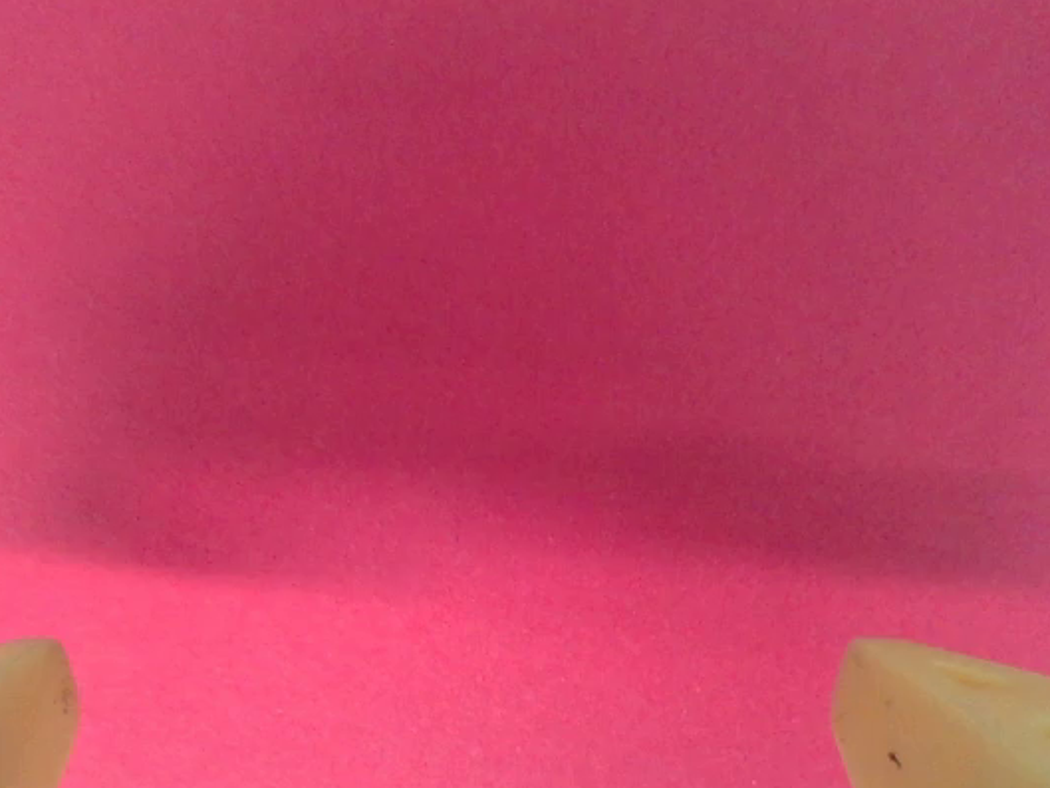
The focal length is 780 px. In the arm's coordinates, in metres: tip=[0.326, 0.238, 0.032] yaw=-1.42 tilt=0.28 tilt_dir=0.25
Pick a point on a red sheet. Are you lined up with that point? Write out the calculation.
Red sheet: at (457, 372)
Spot straight below the gripper: (459, 596)
Gap right in the image ≈ -0.001 m
Gap up in the image ≈ 0.034 m
Image right, in the arm's axes = (cos(yaw), sin(yaw)) = (cos(-1.42), sin(-1.42)) = (0.150, -0.989)
Image up, in the arm's axes = (-sin(yaw), cos(yaw)) = (0.989, 0.150)
Move = gap right × image right + gap up × image up = -0.001 × (0.150, -0.989) + 0.034 × (0.989, 0.150) = (0.033, 0.006) m
Goal = tip + move = (0.326, 0.238) + (0.033, 0.006) = (0.359, 0.244) m
Distance to move = √(0.033² + 0.006²) = 0.034 m
Lined up (within 0.02 m)? 0.034 ≥ 0.02, so no
